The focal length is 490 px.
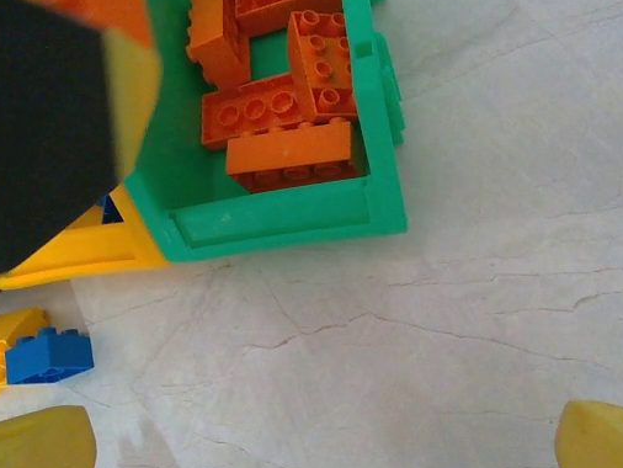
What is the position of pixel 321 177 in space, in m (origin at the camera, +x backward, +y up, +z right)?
(-0.242, 0.028, 0.005)

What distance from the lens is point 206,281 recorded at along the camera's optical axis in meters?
0.269

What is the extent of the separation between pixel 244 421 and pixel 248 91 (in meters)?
0.178

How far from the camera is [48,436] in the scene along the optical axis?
0.259 feet

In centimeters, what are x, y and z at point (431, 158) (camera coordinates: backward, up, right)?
(-24.3, 3.8, 6.0)

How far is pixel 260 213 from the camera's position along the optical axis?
0.219 metres

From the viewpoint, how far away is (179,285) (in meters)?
0.275

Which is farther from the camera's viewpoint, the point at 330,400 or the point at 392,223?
the point at 330,400

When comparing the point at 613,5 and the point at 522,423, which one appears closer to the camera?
the point at 522,423

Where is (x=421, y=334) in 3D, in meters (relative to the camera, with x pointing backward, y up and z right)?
(-0.223, -0.047, 0.051)

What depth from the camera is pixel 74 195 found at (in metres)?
0.107

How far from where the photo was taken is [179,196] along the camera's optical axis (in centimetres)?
24.2

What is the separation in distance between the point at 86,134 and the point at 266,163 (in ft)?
0.430

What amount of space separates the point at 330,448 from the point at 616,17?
0.245 meters

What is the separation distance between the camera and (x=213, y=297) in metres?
0.265

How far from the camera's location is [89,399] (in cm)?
27.7

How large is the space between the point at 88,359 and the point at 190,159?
0.132 meters

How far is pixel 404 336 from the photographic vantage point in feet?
0.740

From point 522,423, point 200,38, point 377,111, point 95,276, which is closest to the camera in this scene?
point 377,111

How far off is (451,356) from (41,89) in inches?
7.40

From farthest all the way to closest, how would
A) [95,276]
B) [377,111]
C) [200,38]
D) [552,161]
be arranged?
1. [95,276]
2. [200,38]
3. [552,161]
4. [377,111]

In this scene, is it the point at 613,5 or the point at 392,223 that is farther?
the point at 613,5

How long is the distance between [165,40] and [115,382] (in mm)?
190
